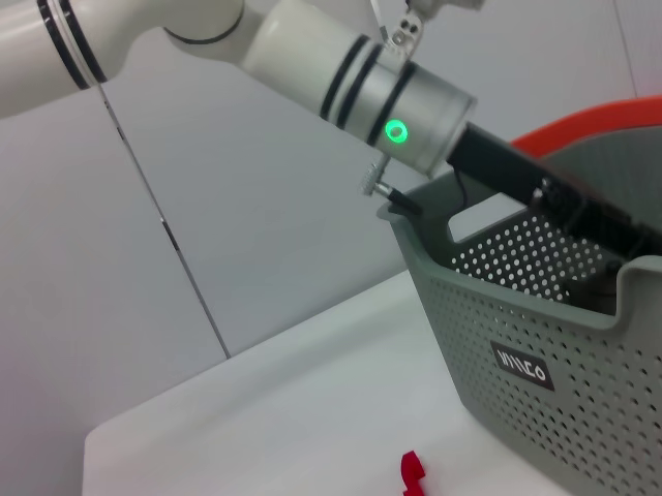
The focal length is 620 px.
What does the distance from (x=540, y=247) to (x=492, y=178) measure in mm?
208

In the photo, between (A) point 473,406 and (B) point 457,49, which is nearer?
(A) point 473,406

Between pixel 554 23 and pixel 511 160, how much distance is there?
292 millimetres

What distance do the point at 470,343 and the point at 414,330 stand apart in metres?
0.286

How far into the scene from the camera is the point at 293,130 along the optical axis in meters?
0.876

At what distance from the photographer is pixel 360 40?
39.8cm

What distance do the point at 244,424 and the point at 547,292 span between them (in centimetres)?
34.5

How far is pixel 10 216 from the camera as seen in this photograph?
775 millimetres

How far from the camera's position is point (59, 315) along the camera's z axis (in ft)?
2.648

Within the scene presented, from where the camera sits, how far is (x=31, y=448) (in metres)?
0.816

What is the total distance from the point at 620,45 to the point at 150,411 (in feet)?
2.214

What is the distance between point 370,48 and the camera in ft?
1.297

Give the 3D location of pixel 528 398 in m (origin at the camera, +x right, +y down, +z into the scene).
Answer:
(0.123, 0.096, 0.408)

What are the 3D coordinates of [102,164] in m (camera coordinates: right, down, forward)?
(-0.298, -0.109, 0.802)

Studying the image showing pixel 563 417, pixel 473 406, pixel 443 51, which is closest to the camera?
pixel 563 417

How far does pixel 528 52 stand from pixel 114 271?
1.866 ft

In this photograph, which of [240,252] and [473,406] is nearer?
[473,406]

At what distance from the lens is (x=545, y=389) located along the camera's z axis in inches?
15.03

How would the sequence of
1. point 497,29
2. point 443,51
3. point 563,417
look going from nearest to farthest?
1. point 563,417
2. point 497,29
3. point 443,51

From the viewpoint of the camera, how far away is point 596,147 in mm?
580

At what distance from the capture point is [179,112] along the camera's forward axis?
2.701 ft

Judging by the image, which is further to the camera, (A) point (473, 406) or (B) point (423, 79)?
(A) point (473, 406)

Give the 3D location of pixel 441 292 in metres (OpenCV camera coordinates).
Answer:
(0.076, 0.031, 0.459)
